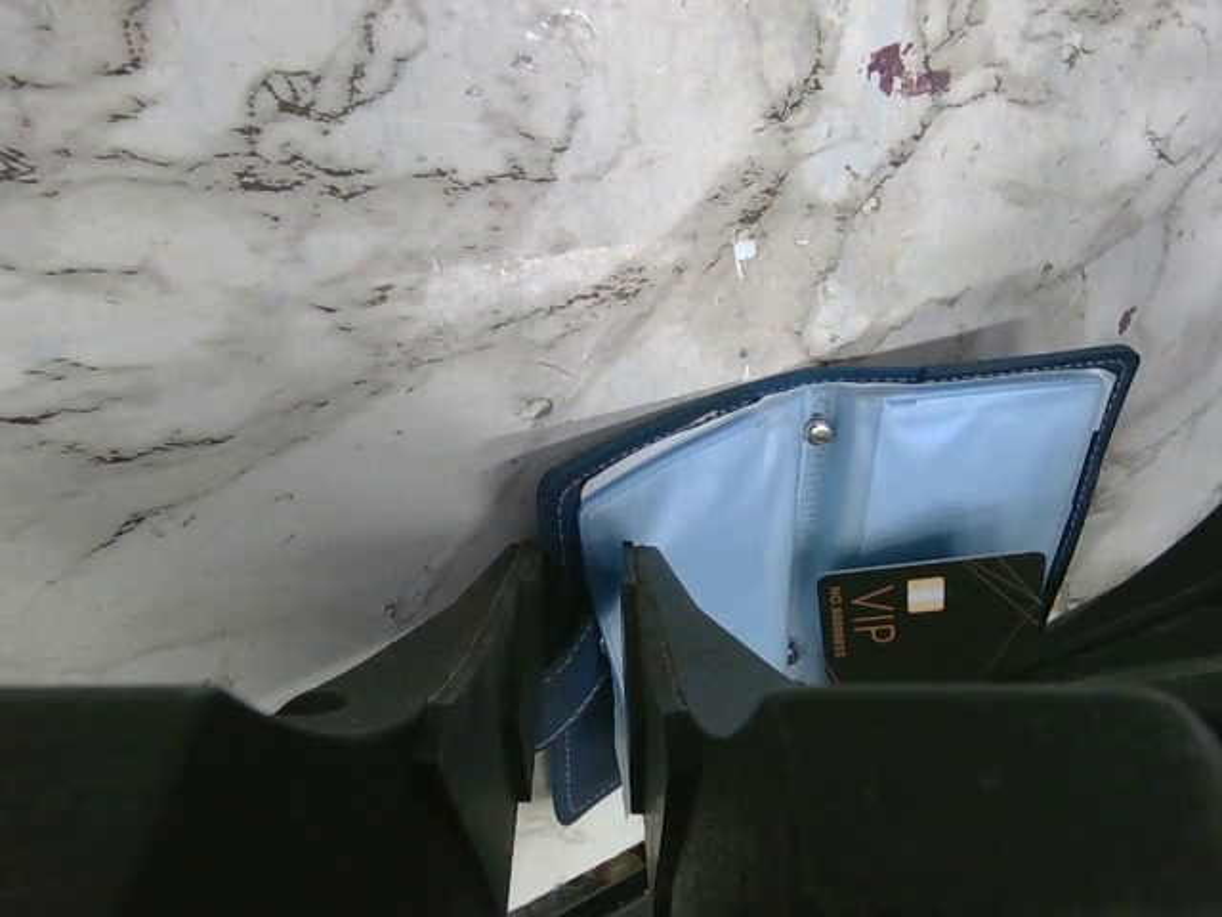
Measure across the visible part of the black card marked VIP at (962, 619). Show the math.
Physical span ≈ 5.3 cm
Edge pixels: (823, 634), (1040, 612)
Apparent span = sqrt((1040 - 823)^2 + (634 - 612)^2) = 218 px
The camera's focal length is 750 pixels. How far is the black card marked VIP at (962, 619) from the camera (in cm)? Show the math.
Depth = focal length * physical span / apparent span = 750 * 5.3 / 218 = 18.2 cm
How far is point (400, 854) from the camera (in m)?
0.060
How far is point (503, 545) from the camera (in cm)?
14.8
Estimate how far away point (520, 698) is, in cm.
11.8
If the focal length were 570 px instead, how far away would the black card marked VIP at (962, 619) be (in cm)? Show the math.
Depth = focal length * physical span / apparent span = 570 * 5.3 / 218 = 13.9 cm
